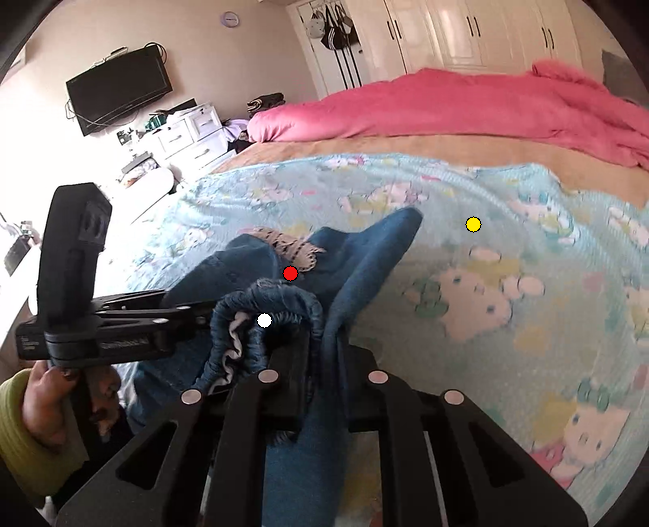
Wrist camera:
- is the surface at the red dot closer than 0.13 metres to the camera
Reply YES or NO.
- NO
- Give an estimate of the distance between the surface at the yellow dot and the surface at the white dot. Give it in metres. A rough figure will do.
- roughly 0.26 metres
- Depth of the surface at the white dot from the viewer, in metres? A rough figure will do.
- roughly 0.12 metres
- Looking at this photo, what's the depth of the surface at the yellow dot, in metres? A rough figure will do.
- roughly 0.25 metres
